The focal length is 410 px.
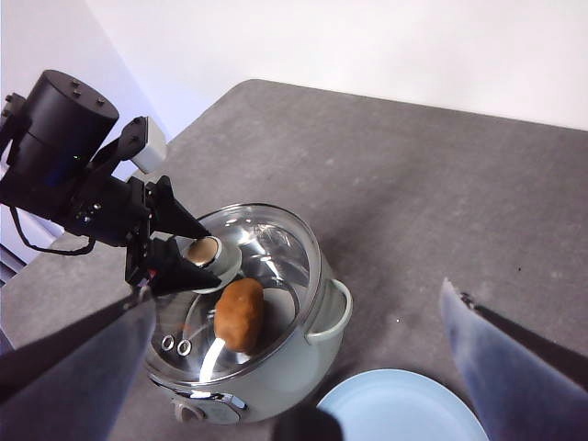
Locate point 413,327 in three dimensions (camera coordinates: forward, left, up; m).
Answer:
(0.524, -0.142, -0.137)

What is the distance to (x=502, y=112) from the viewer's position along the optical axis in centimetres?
71.5

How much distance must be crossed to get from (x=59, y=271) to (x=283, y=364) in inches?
23.06

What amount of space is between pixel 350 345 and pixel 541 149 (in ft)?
1.394

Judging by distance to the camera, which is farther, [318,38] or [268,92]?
[268,92]

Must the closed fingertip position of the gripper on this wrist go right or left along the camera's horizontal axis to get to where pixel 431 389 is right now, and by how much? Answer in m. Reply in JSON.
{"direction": "right", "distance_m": 0.142}

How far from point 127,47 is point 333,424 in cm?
140.5

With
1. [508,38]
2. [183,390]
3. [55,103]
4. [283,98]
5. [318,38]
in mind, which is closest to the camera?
[55,103]

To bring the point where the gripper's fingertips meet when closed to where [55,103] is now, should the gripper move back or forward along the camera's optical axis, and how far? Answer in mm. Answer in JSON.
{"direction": "forward", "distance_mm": 171}

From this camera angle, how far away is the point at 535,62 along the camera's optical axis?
618 mm

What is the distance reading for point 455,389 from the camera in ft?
1.525

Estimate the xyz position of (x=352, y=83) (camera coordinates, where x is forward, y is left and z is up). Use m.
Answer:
(0.890, -0.109, 0.292)

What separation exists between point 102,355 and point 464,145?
2.298ft

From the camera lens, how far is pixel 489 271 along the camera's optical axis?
54.1 cm

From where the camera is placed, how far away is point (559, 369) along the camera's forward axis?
0.277 ft

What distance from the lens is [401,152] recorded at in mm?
737

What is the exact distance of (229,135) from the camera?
0.944m

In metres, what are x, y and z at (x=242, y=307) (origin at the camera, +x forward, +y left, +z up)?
(0.491, 0.070, -0.105)

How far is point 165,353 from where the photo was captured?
0.476 metres

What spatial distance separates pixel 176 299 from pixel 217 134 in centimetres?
52.2

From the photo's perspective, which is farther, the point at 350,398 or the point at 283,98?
the point at 283,98

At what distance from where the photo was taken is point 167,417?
1.791 feet

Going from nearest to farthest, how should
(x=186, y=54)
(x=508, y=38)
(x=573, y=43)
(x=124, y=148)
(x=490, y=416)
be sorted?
1. (x=490, y=416)
2. (x=124, y=148)
3. (x=573, y=43)
4. (x=508, y=38)
5. (x=186, y=54)

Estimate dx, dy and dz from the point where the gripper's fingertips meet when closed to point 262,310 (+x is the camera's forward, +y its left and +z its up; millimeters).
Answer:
(382, 49, -89)

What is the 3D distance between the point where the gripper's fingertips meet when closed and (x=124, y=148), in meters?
0.278

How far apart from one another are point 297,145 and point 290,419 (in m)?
0.521

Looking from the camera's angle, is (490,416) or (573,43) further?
(573,43)
